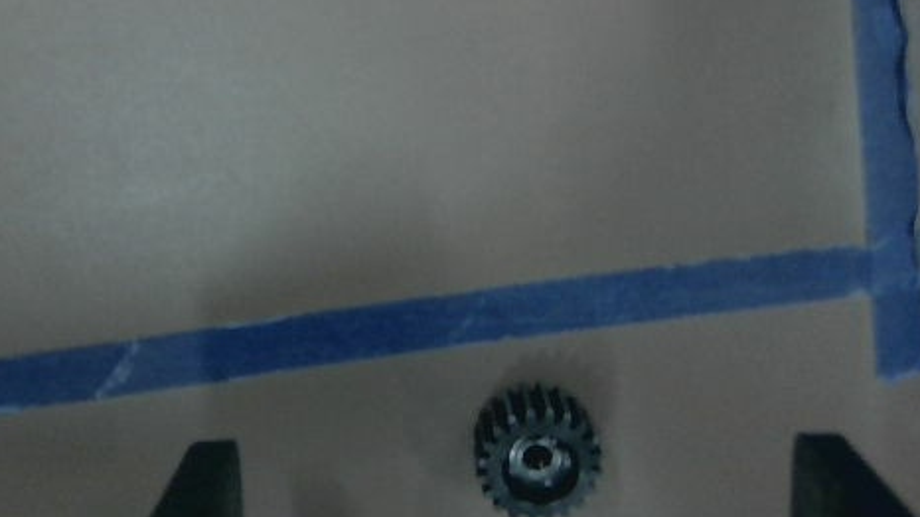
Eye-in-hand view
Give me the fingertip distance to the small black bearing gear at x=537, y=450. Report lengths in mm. 6 millimetres
